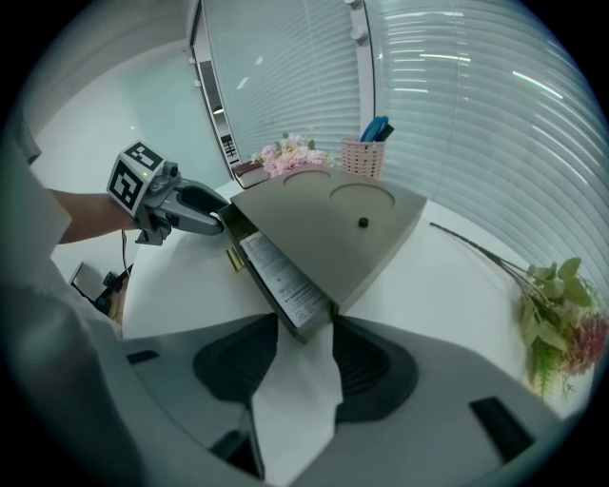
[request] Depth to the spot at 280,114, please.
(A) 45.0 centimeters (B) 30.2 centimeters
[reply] A
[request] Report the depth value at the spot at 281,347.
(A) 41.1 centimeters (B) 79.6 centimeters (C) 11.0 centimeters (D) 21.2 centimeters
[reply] C
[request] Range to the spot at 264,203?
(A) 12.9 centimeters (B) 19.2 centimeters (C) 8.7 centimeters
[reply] B
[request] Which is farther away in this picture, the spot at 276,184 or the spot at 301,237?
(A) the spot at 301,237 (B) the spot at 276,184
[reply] B
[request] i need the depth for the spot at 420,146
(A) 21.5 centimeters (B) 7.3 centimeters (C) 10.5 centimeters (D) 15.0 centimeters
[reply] A
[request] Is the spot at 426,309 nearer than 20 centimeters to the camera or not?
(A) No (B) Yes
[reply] B
